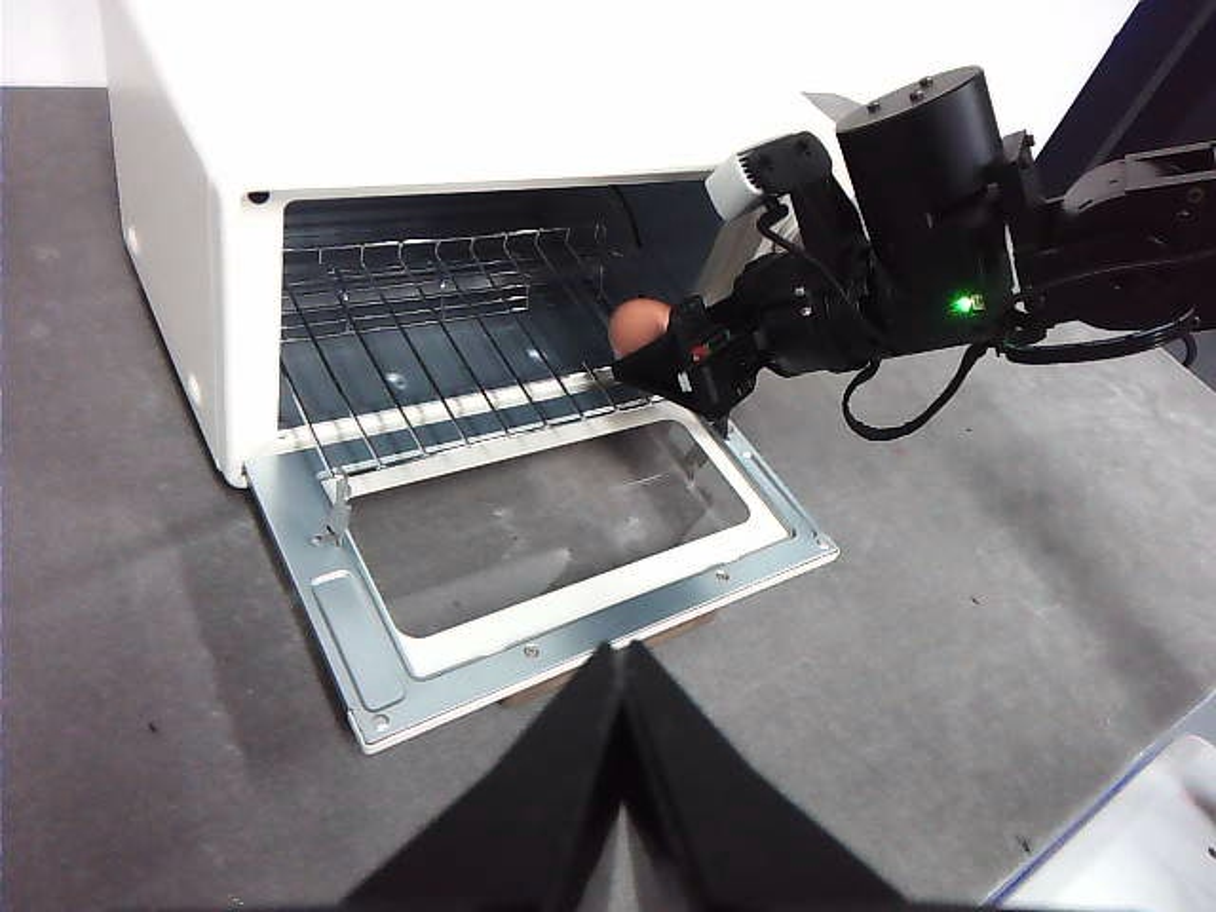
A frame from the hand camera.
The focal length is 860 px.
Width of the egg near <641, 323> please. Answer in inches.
roughly 1.7 inches
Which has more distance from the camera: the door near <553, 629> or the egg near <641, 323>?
the egg
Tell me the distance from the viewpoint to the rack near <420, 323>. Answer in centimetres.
roughly 56.7 centimetres
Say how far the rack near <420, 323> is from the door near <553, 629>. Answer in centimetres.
roughly 24.6 centimetres
